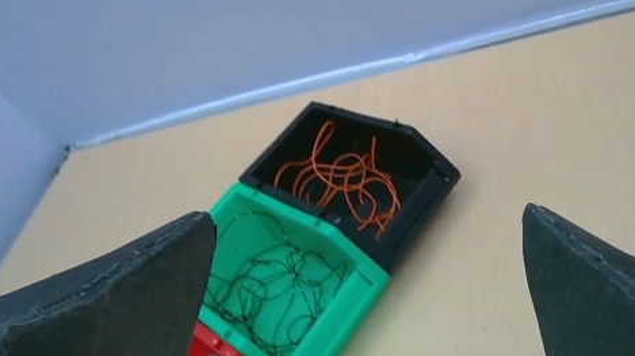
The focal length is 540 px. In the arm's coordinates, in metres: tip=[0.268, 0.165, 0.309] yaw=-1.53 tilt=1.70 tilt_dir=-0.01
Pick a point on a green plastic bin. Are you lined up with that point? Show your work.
Green plastic bin: at (293, 286)
Going straight down, the gripper lands: below the image
Offset right in the image ≈ -0.192 m
Offset up in the image ≈ 0.194 m
Image right, in the arm's axes = (cos(yaw), sin(yaw)) = (cos(-1.53), sin(-1.53)) = (0.041, -0.999)
Image up, in the arm's axes = (-sin(yaw), cos(yaw)) = (0.999, 0.041)
Move = offset right × image right + offset up × image up = -0.192 × (0.041, -0.999) + 0.194 × (0.999, 0.041) = (0.186, 0.200) m
Goal = tip + move = (0.268, 0.165) + (0.186, 0.200) = (0.454, 0.365) m
Distance to move = √(0.186² + 0.200²) = 0.273 m
Lined up (within 0.02 m)? 0.273 ≥ 0.02, so no
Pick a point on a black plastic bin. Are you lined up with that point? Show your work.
Black plastic bin: at (419, 169)
Going straight down, the gripper lands: below the image
Offset right in the image ≈ -0.052 m
Offset up in the image ≈ 0.272 m
Image right, in the arm's axes = (cos(yaw), sin(yaw)) = (cos(-1.53), sin(-1.53)) = (0.041, -0.999)
Image up, in the arm's axes = (-sin(yaw), cos(yaw)) = (0.999, 0.041)
Move = offset right × image right + offset up × image up = -0.052 × (0.041, -0.999) + 0.272 × (0.999, 0.041) = (0.270, 0.063) m
Goal = tip + move = (0.268, 0.165) + (0.270, 0.063) = (0.538, 0.228) m
Distance to move = √(0.270² + 0.063²) = 0.277 m
Lined up (within 0.02 m)? 0.277 ≥ 0.02, so no
